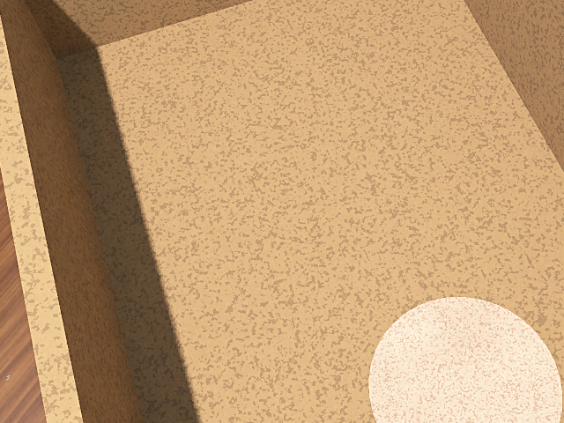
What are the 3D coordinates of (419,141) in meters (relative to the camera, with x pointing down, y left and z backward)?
(-0.043, -0.085, -0.473)

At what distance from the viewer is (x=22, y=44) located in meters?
0.424

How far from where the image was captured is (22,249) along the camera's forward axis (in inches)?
13.00

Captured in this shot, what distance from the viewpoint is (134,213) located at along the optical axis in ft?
1.534

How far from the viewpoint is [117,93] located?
0.509 meters

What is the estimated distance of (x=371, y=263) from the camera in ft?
1.441

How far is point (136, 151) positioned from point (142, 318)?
0.111 metres

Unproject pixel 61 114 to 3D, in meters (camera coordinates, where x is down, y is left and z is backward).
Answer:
(-0.059, 0.134, -0.473)

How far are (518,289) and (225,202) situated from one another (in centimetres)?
17.8

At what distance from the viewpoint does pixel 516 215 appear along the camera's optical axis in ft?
1.460

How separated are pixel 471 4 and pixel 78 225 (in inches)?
11.50

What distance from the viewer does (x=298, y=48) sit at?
20.22 inches

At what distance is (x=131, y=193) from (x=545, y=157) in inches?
9.91

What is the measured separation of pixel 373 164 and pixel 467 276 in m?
0.090

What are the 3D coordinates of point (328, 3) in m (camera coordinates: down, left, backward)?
(-0.143, -0.032, -0.529)

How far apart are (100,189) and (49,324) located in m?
0.175

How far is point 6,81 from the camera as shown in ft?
1.221

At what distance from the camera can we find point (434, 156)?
1.534ft
